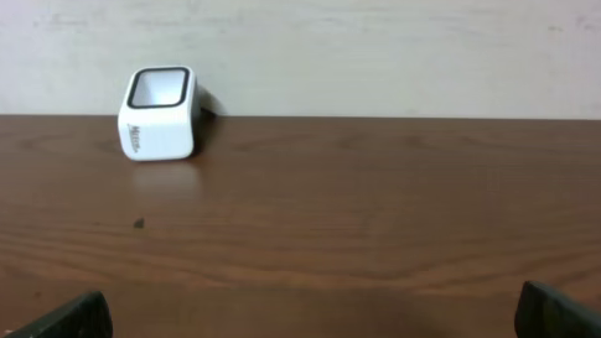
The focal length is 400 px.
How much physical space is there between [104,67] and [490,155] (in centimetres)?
55.5

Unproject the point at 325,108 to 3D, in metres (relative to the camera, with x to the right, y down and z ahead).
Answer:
(0.038, -0.091, 0.606)

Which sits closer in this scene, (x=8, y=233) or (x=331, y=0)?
(x=8, y=233)

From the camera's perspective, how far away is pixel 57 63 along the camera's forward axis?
1.982 ft

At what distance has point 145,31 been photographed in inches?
22.41

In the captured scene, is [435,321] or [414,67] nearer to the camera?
[435,321]

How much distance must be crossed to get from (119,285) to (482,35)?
521 mm

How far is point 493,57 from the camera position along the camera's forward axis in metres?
0.548

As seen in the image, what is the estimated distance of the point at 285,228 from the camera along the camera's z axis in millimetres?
384

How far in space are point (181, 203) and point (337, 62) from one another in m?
0.296

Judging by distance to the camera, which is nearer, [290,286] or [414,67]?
[290,286]

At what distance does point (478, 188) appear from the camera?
435 mm

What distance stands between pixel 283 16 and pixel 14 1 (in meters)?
0.377

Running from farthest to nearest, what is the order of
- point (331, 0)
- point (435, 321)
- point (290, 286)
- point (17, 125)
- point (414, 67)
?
point (17, 125) → point (414, 67) → point (331, 0) → point (290, 286) → point (435, 321)

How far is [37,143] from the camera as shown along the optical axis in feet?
1.823

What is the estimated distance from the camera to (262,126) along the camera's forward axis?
23.09 inches

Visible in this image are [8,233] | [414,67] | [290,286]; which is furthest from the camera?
[414,67]

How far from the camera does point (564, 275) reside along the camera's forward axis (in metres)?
0.321

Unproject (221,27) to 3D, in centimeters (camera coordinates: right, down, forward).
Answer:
(-10.9, -19.5, 55.8)

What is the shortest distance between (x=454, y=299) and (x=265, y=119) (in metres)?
0.391

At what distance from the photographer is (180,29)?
1.848ft

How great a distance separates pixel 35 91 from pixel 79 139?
0.484 feet

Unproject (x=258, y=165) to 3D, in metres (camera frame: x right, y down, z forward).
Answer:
(-0.051, -0.004, 0.492)
